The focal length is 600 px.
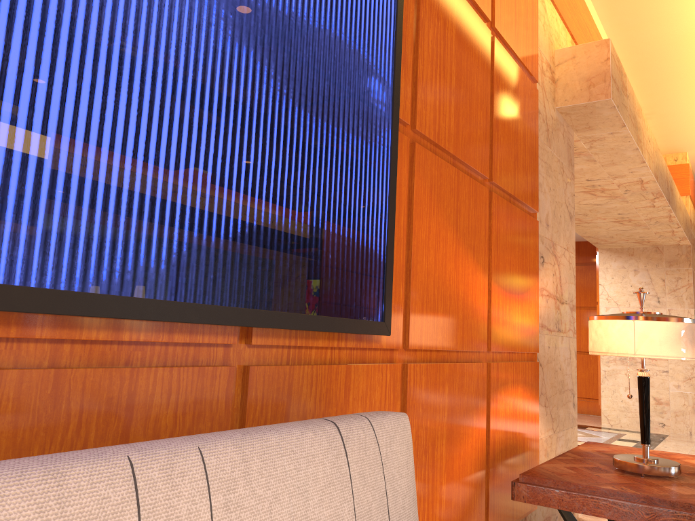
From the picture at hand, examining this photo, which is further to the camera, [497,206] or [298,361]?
[497,206]

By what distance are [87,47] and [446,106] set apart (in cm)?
167

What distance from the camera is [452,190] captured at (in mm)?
2466

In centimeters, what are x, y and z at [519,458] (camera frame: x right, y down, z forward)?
(86, 111, 299)

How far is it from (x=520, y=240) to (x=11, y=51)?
2.68 m

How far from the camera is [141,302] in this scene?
111 centimetres

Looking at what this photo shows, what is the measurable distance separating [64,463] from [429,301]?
1601 mm

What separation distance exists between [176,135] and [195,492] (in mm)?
670

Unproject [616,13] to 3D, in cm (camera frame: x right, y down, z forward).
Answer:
(247, -205, 553)

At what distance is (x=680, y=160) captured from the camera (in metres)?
9.21

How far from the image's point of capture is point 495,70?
9.80 feet

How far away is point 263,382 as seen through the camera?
1.46 metres

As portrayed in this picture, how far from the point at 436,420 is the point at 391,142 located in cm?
105

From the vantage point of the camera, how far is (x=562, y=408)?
3.88 metres

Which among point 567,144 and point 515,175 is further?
point 567,144

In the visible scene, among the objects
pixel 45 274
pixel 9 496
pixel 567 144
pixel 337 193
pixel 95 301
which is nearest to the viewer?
pixel 9 496

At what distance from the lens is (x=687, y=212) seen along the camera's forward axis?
8600 millimetres

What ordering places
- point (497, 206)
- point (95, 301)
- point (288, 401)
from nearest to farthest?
point (95, 301) < point (288, 401) < point (497, 206)

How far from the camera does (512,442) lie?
9.56ft

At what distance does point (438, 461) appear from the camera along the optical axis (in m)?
2.23

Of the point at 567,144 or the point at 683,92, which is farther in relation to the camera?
the point at 683,92

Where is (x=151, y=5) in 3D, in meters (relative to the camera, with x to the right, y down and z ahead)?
(-0.38, -0.45, 1.17)

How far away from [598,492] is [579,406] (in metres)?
9.18
